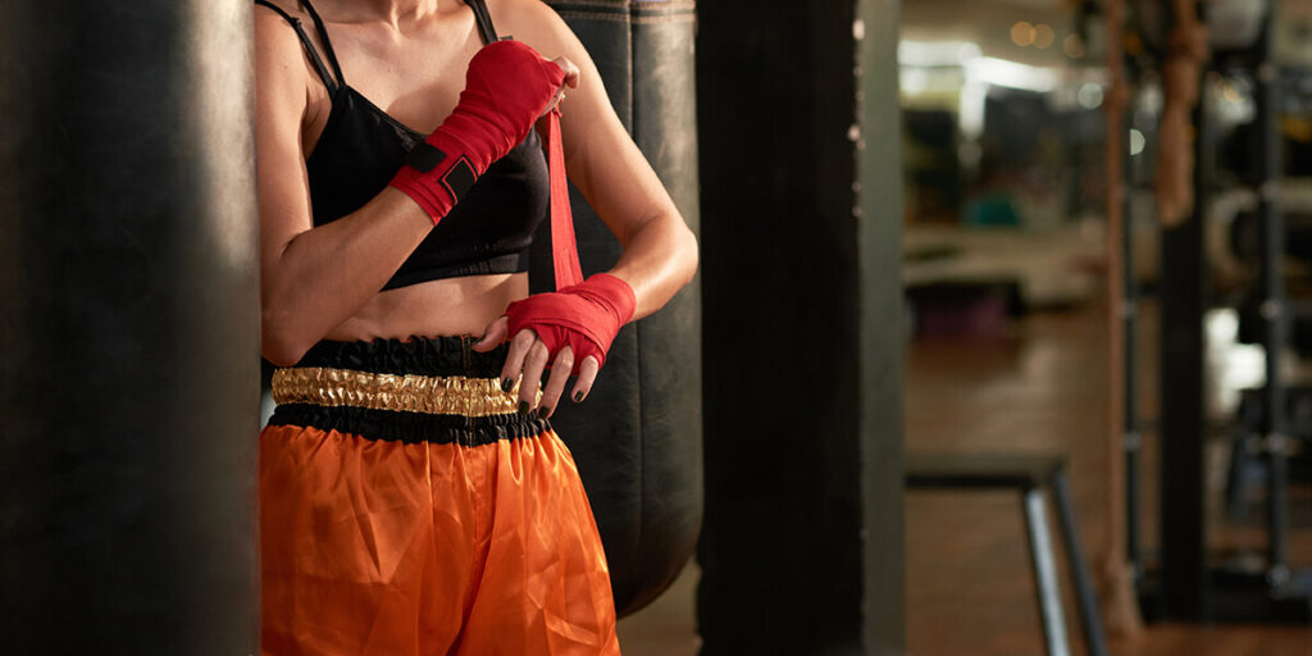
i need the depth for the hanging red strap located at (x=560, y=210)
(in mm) ~2435 millimetres.
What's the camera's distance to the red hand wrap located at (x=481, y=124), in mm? ~2277 millimetres.
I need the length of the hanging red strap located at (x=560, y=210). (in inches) ~8.0 inches.
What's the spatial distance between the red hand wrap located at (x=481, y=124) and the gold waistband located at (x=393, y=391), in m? ~0.333 metres.
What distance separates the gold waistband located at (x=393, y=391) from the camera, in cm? ~240.2 centimetres.
